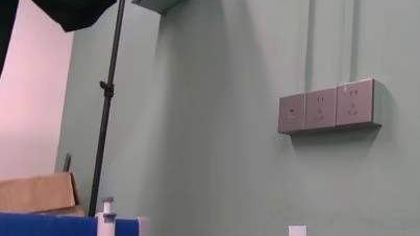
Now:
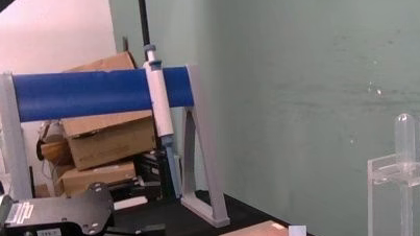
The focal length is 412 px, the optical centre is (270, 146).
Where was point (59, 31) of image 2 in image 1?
[1, 138]
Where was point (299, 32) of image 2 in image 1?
[247, 194]
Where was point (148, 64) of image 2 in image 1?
[102, 215]
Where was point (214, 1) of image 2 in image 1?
[170, 146]
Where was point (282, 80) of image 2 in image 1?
[224, 235]
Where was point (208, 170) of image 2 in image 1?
out of view
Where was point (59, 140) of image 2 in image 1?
out of view
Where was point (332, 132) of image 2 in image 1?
out of view
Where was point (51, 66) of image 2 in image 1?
out of view
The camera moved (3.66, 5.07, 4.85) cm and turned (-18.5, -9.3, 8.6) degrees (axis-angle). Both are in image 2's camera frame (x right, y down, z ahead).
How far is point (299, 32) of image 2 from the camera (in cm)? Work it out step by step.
Match in image 1: (247, 194)
Lens distortion: small
With the camera's turn undone = (247, 194) rotated by (18.5, 9.3, -8.6) degrees = (312, 57)
Shift in y = 57 − 32 = 25 px
Pixels from centre = 57 − 146 = -89 px
Depth = (focal length × move down − pixels from centre × move ahead) ÷ shift = (412 × 5.07 − (-89) × 4.85) ÷ 25 = (2088.84 − (-431.65)) ÷ 25 = 2520.49 ÷ 25 = 100.8 cm
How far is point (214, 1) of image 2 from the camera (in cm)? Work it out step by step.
Match in image 1: (170, 146)
Lens distortion: small
With the camera's turn undone = (170, 146) rotated by (18.5, 9.3, -8.6) degrees = (227, 21)
Shift in y = 21 − 1 = 20 px
Pixels from centre = 21 − 146 = -125 px
Depth = (focal length × move down − pixels from centre × move ahead) ÷ shift = (412 × 5.07 − (-125) × 4.85) ÷ 20 = (2088.84 − (-606.25)) ÷ 20 = 2695.09 ÷ 20 = 134.8 cm
